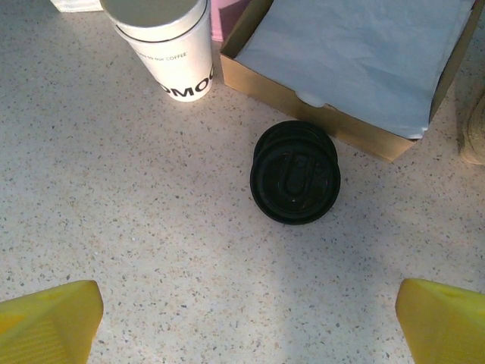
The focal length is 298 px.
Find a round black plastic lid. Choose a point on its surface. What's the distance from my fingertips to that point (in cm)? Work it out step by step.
Where the fingertips would meet: at (247, 295), depth: about 9.3 cm
Round black plastic lid: at (295, 173), depth: about 29.0 cm
Ahead = object depth - fingertip depth = 29.0 - 9.3 = 19.7 cm
Right of the fingertips: about 5.0 cm
Down from the fingertips: about -4.6 cm
Straight-line distance = sqrt(ahead^2 + right^2 + down^2) = sqrt(19.7^2 + 5.0^2 + (-4.6)^2) = 20.8 cm
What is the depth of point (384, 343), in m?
0.273
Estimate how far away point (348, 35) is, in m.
0.326
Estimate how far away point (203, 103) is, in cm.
34.8
